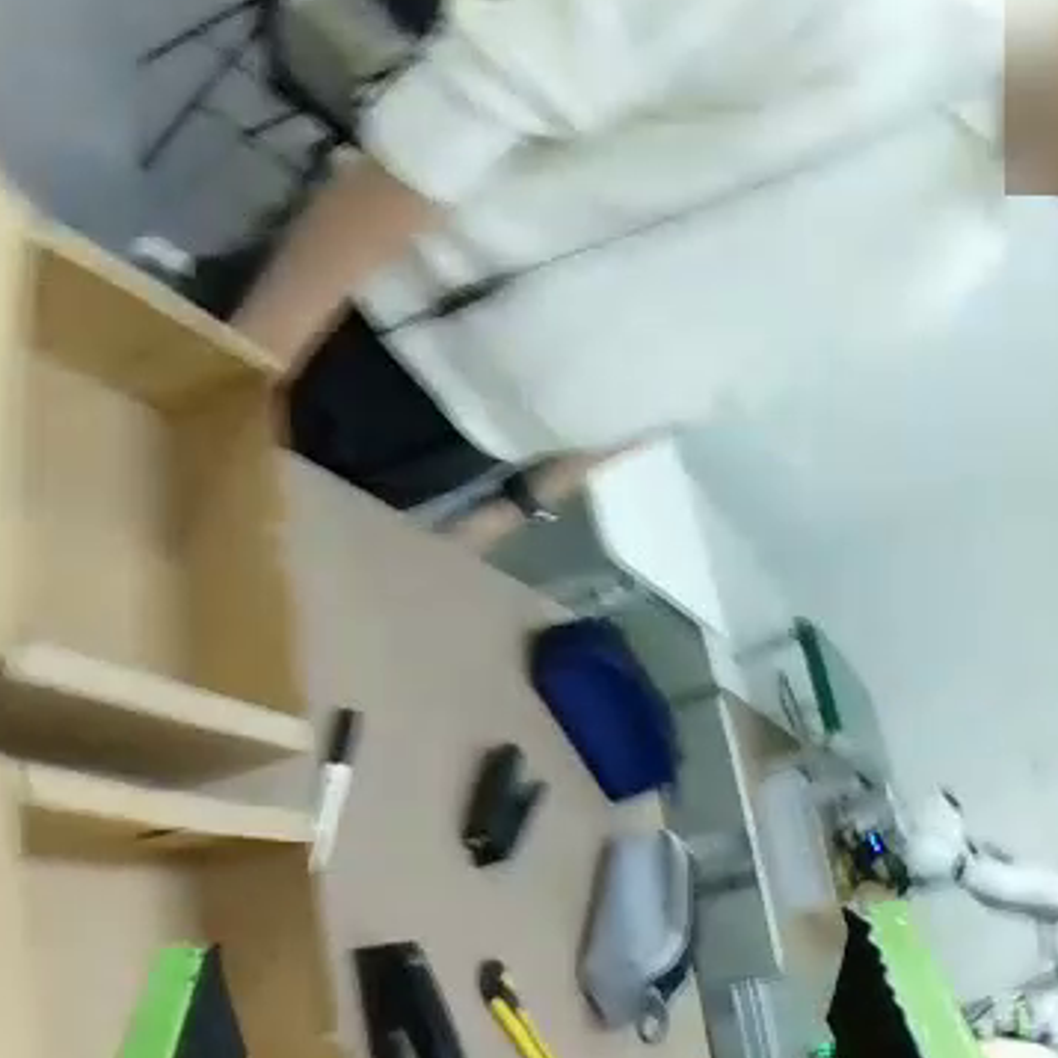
Would a 18 cm slot accommodate the dark blue pouch at x=600, y=709 widthwise? Return a boolean. Answer: True
Which has the larger distance to the camera, the yellow knife or the dark blue pouch at x=600, y=709? Answer in a sentence. Answer: The dark blue pouch lies farther out.
what depth is the person at
Tell me briefly. Answer: 73.1 cm from the camera.
Estimate the camera's range to the marker. Answer in a sentence. Answer: That's 70.4 cm.
I need to know which of the opened stapler at x=502, y=801 and the closed stapler at x=413, y=1035 is farther from the camera. Answer in a sentence. Answer: The opened stapler, it's more distant.
Compute the norm of the vector from the dark blue pouch at x=600, y=709 to the yellow knife at x=526, y=1035. Answer in a sentence. Answer: That's roughly 36.8 cm.
